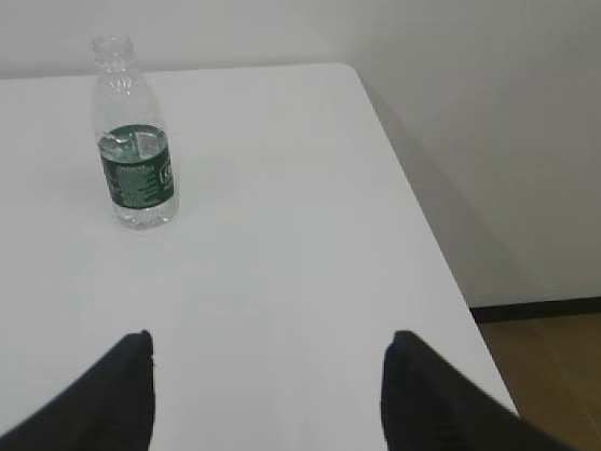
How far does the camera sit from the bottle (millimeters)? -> 426
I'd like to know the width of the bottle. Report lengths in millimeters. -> 56
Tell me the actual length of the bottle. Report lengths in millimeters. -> 171
